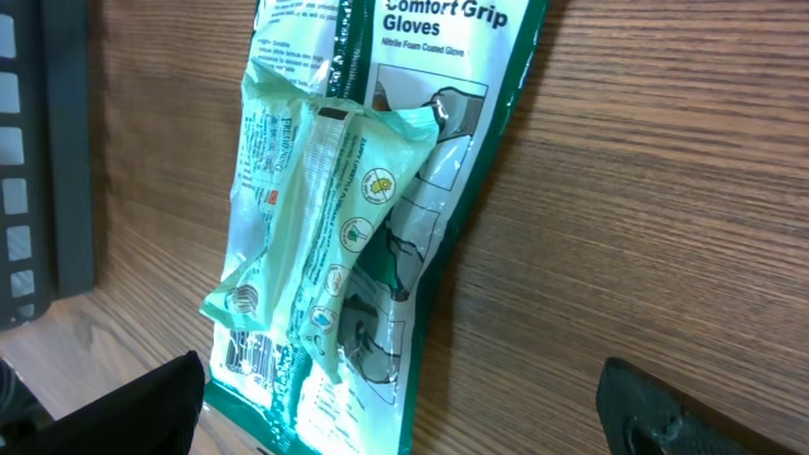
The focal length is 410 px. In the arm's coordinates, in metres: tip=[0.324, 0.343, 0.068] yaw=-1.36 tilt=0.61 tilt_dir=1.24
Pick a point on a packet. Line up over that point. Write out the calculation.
Packet: at (422, 52)
Going straight down, the gripper lands at: (504, 293)
Error right in the image ≈ -0.029 m
Error up in the image ≈ 0.091 m
Image right, in the arm's axes = (cos(yaw), sin(yaw)) = (cos(-1.36), sin(-1.36)) = (0.209, -0.978)
Image up, in the arm's axes = (-sin(yaw), cos(yaw)) = (0.978, 0.209)
Move = error right × image right + error up × image up = -0.029 × (0.209, -0.978) + 0.091 × (0.978, 0.209) = (0.083, 0.047) m
Goal = tip + move = (0.324, 0.343) + (0.083, 0.047) = (0.407, 0.390) m
Length of the move = √(0.083² + 0.047²) = 0.095 m
Lined up before moving (within 0.02 m)? 0.095 ≥ 0.02, so no
